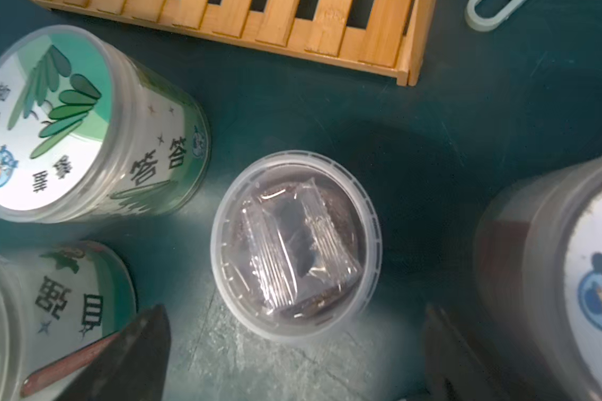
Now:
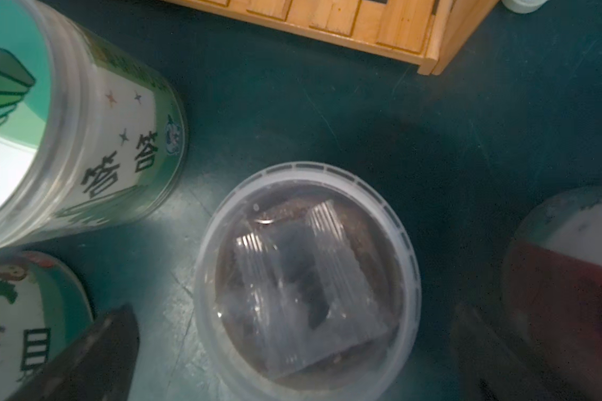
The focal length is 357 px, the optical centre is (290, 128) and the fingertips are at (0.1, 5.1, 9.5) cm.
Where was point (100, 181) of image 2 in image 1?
[143, 173]
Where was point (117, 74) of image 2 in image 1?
[156, 92]
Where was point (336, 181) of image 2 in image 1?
[317, 163]
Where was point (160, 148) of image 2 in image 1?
[188, 151]
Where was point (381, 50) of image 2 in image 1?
[363, 66]
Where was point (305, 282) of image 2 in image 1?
[294, 241]
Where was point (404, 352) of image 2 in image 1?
[367, 288]
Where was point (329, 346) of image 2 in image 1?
[312, 289]
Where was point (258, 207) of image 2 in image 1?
[259, 185]
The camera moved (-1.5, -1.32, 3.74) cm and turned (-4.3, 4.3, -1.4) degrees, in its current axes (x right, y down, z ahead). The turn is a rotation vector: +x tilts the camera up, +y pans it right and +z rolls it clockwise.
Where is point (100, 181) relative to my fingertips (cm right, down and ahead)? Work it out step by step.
Match in image 1: (143, 173)
Lens distortion: small
With the camera's turn undone = (143, 173) rotated by (4.3, -4.3, 1.4) degrees = (111, 143)
Disparity in y = 143 - 181 = -38 px
Pixels from centre = 143 - 128 = 15 px
Depth = (focal length * move down - pixels from centre * move ahead) / disparity = (357 * (-1.32) - 15 * 3.74) / (-38) = (-471.24 - 56.1) / (-38) = -527.34 / (-38) = 13.9 cm
Right of the camera = (x - centre x) * depth / focal length = (100 - 290) * 13.9 / 357 = -7.4 cm
Down from the camera = (y - centre y) * depth / focal length = (181 - 128) * 13.9 / 357 = 2.1 cm
From the fingertips = (right, down, depth) - fingertips = (-7.4, 2.1, 13.9) - (0.1, 5.1, 9.5) = (-7.5, -3.0, 4.4) cm
Between the fingers? no
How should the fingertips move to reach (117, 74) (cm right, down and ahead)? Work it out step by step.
Match in image 1: (156, 92)
Lens distortion: small
With the camera's turn undone = (156, 92) rotated by (4.3, -4.3, 1.4) degrees = (124, 59)
Disparity in y = 59 - 74 = -15 px
Pixels from centre = 59 - 128 = -69 px
Depth = (focal length * move down - pixels from centre * move ahead) / disparity = (357 * (-1.32) - (-69) * 3.74) / (-15) = (-471.24 - (-258.06)) / (-15) = -213.18 / (-15) = 14.2 cm
Right of the camera = (x - centre x) * depth / focal length = (117 - 290) * 14.2 / 357 = -6.9 cm
Down from the camera = (y - centre y) * depth / focal length = (74 - 128) * 14.2 / 357 = -2.1 cm
From the fingertips = (right, down, depth) - fingertips = (-6.9, -2.1, 14.2) - (0.1, 5.1, 9.5) = (-7.0, -7.2, 4.7) cm
Between the fingers? no
